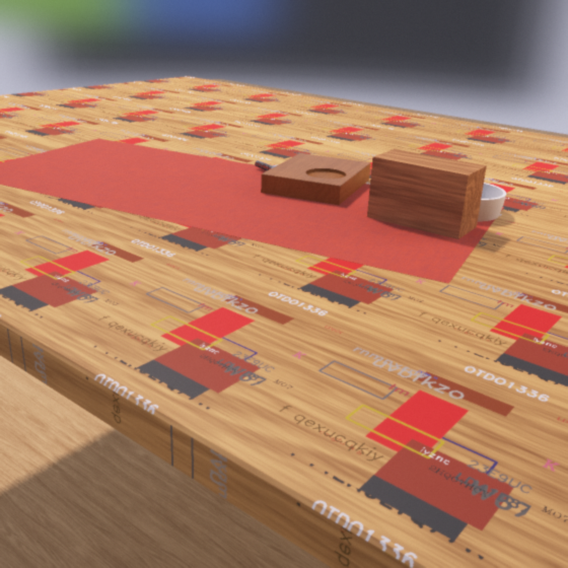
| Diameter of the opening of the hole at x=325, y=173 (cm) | 4cm |
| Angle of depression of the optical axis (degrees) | 24 degrees |
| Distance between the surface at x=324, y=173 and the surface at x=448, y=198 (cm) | 17cm |
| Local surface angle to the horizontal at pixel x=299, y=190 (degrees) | 90 degrees |
